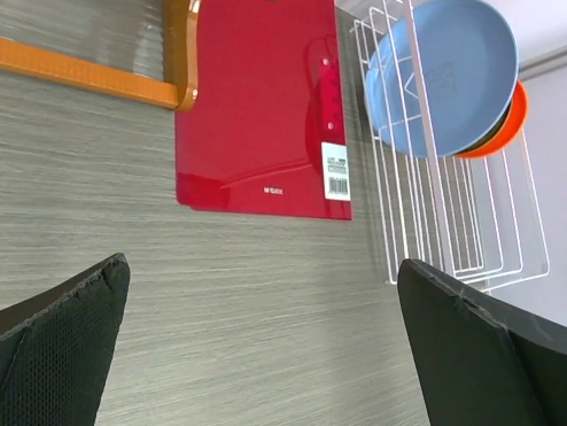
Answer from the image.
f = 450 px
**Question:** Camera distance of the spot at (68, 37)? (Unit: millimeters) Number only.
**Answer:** 356

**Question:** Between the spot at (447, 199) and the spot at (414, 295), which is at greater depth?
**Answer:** spot at (447, 199)

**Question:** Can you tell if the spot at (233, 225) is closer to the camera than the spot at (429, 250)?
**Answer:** Yep

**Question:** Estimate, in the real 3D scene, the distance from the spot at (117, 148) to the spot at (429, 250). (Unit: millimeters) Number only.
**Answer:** 484

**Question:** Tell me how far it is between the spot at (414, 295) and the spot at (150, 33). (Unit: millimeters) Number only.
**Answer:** 372

